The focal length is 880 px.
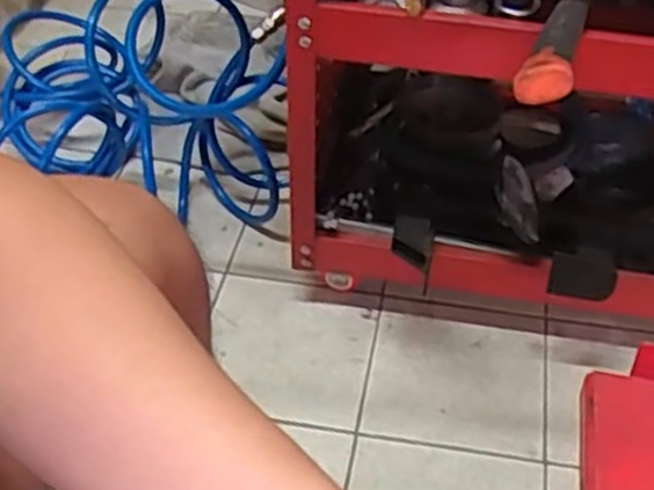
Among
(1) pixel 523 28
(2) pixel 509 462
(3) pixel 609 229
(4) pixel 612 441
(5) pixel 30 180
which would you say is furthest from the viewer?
(3) pixel 609 229

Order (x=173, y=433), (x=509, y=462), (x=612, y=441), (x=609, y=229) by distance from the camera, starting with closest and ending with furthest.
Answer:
1. (x=173, y=433)
2. (x=612, y=441)
3. (x=509, y=462)
4. (x=609, y=229)

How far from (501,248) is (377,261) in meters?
0.141

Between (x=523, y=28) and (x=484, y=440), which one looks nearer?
(x=523, y=28)

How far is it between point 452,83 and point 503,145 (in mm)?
144

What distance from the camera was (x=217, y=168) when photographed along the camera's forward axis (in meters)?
1.181

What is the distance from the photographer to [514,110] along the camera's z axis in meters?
1.182

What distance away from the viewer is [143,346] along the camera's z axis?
333 mm

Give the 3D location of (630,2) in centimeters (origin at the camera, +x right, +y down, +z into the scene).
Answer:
(31.6, -25.2, 87.6)

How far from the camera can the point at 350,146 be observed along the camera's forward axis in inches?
43.06

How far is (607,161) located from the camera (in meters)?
1.108

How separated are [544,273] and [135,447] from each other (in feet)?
2.314

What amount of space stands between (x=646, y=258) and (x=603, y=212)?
3.96 inches

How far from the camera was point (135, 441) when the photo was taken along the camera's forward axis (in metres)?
0.320

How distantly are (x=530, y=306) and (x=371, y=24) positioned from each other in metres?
0.432

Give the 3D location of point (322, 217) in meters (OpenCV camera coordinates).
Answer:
(-0.004, -0.032, 0.980)

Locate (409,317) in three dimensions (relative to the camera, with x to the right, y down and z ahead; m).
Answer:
(0.100, 0.087, 1.050)

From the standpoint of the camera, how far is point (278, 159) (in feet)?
3.863

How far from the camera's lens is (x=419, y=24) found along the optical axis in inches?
30.32

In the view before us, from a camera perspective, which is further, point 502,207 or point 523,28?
point 502,207

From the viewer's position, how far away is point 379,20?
77.4 centimetres

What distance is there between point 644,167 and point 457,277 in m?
0.313

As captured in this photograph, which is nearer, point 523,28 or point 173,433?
point 173,433
